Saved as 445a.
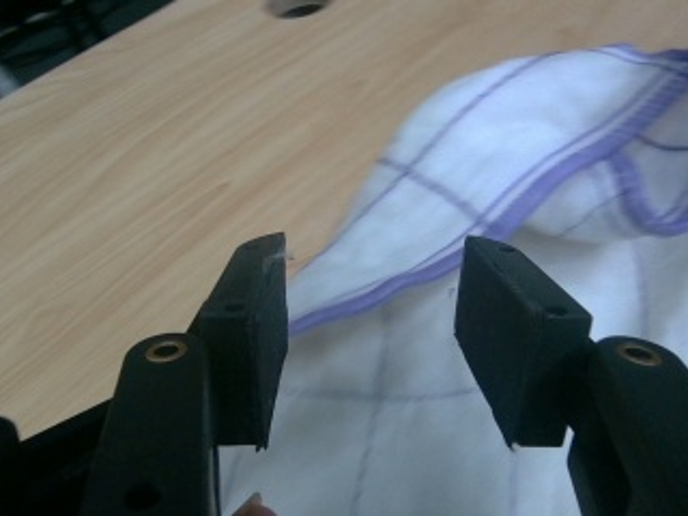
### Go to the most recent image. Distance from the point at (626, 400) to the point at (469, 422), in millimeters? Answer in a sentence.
The segment joining the point at (469, 422) and the point at (626, 400) has a length of 96 mm.

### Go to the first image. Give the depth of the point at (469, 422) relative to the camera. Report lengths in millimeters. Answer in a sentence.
The point at (469, 422) sits 149 mm from the camera.

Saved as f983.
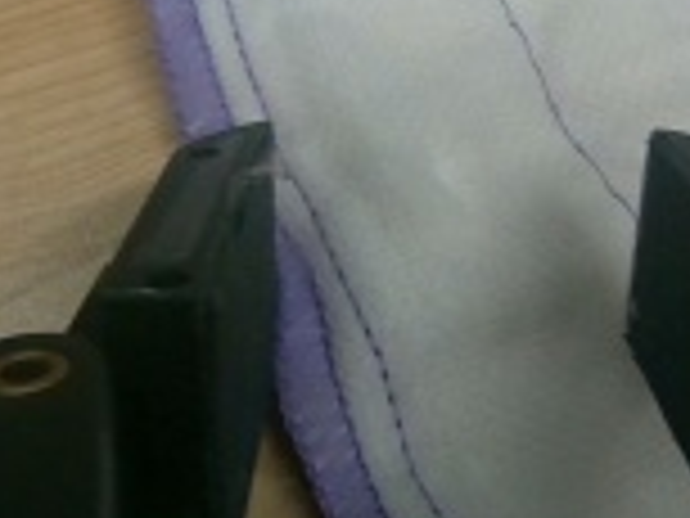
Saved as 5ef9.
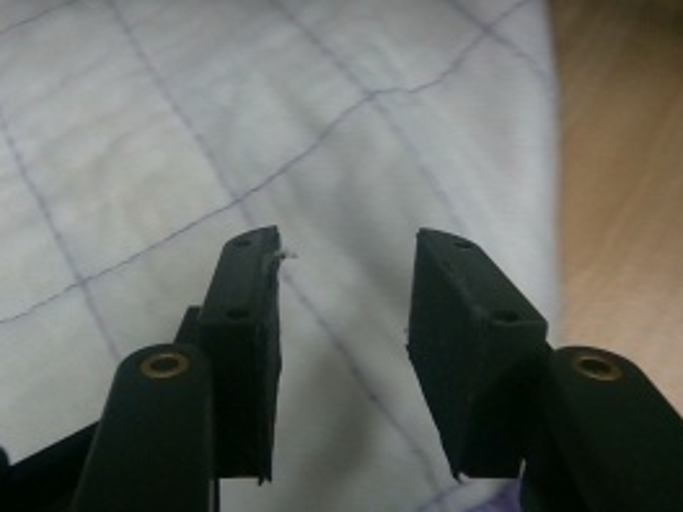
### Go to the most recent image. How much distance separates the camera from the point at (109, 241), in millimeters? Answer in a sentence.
Seen from the camera, the point at (109, 241) lies at a depth of 143 mm.

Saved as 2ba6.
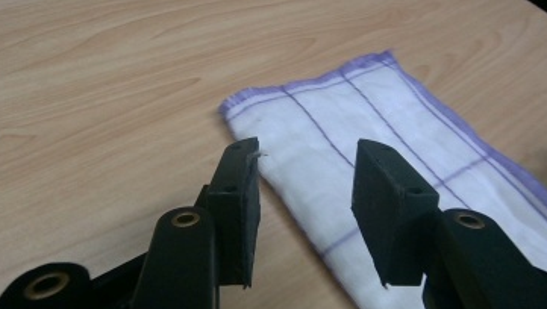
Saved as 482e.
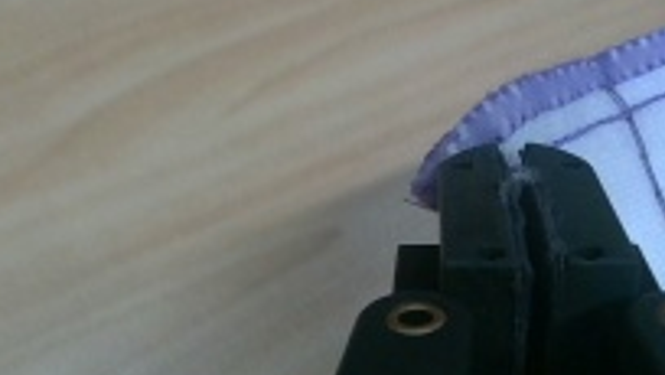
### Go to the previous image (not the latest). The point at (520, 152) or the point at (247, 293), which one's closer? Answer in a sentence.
From the camera's viewpoint, the closer of the point at (247, 293) and the point at (520, 152) is the point at (247, 293).

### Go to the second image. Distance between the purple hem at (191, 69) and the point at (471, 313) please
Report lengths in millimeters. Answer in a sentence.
The purple hem at (191, 69) and the point at (471, 313) are 46 mm apart.

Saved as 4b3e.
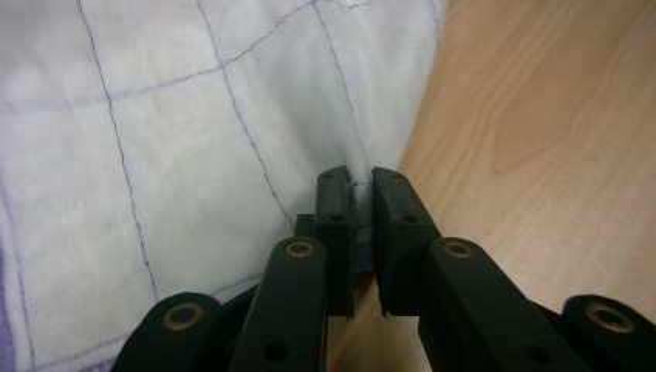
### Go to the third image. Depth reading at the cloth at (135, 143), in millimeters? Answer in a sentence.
The camera sees the cloth at (135, 143) at a depth of 157 mm.

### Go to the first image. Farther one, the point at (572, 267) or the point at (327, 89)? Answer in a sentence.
Depth comparison of the point at (572, 267) and the point at (327, 89): the farther is the point at (327, 89).

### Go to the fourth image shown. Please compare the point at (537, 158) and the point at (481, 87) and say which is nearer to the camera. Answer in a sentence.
From the camera's viewpoint, the closer of the point at (537, 158) and the point at (481, 87) is the point at (537, 158).

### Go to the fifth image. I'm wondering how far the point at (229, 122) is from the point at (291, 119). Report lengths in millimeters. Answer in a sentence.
A straight line from the point at (291, 119) to the point at (229, 122) would be 17 mm long.

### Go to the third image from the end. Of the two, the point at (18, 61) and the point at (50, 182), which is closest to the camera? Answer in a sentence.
In the depth comparison of the point at (18, 61) and the point at (50, 182), the closer one is the point at (50, 182).

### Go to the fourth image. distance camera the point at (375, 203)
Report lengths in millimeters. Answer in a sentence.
The point at (375, 203) has a depth from the camera of 87 mm.

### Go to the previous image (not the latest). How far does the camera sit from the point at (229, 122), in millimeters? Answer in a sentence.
The camera is separated from the point at (229, 122) by 199 mm.

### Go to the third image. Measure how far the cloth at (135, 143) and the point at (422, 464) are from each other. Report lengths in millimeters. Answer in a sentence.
As the crow flies, the cloth at (135, 143) to the point at (422, 464) is 114 mm.

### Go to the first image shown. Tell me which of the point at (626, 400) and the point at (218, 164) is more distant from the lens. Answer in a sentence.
Out of the point at (626, 400) and the point at (218, 164), the one further from the camera is the point at (218, 164).

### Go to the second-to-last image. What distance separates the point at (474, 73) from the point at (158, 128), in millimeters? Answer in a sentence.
The distance separating the point at (474, 73) and the point at (158, 128) is roughly 91 mm.

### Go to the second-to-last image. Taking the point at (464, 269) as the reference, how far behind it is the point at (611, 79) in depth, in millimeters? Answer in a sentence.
The depth of the point at (611, 79) exceeds that of the point at (464, 269) by 26 mm.

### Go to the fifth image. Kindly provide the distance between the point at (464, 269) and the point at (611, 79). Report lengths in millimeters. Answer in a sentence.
From the point at (464, 269) to the point at (611, 79) it is 45 mm.

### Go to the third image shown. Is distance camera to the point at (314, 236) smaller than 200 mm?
yep

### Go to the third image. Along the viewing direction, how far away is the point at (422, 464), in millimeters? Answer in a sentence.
Measured from the camera, the point at (422, 464) is 123 mm away.

